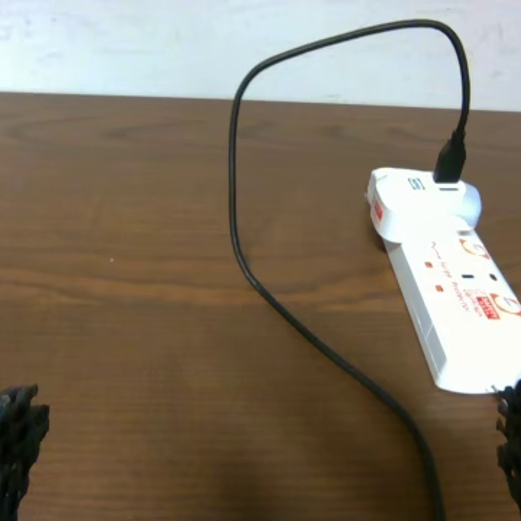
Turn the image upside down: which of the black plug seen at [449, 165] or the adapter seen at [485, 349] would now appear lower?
the black plug
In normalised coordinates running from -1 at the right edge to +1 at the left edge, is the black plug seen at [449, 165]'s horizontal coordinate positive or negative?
negative
